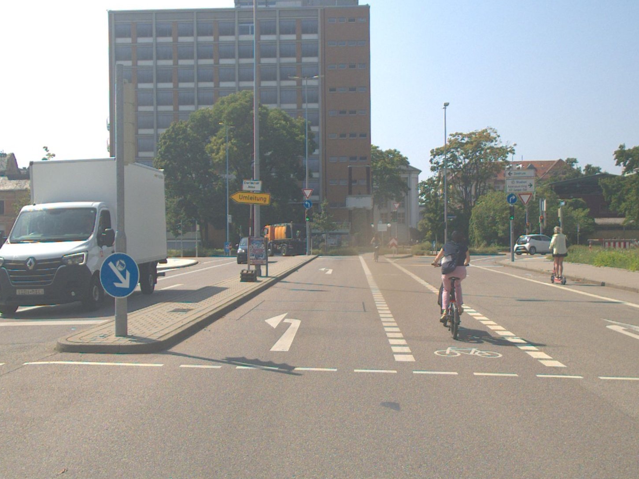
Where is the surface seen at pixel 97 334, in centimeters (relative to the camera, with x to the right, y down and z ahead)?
(-314, 128, 1000)

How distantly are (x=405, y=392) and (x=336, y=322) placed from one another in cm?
557

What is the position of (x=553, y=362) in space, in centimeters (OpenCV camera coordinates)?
(294, 147, 898)

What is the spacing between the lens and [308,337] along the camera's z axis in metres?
10.7

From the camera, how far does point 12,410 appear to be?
6235 millimetres

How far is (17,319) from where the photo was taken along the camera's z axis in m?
13.6

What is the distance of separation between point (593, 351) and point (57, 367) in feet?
23.1

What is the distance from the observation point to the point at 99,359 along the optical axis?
28.8 feet

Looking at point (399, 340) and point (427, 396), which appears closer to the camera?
point (427, 396)

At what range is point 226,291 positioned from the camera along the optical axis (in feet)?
57.5

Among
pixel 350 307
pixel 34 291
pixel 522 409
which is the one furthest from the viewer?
pixel 350 307

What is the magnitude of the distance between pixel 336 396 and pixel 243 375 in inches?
54.5

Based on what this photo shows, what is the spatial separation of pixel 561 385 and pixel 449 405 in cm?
166

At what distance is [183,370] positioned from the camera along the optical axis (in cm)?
812

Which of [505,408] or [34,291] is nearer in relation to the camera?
[505,408]

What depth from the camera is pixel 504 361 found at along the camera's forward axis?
9019 millimetres

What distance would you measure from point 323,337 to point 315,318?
256cm

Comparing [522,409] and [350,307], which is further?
[350,307]

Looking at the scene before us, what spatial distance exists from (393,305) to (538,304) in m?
3.49

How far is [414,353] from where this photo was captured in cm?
951

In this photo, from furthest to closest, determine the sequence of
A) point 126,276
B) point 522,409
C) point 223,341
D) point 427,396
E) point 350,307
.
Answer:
1. point 350,307
2. point 223,341
3. point 126,276
4. point 427,396
5. point 522,409

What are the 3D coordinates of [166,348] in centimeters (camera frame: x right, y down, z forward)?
(-205, 139, 945)

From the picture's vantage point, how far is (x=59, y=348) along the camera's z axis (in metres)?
9.45
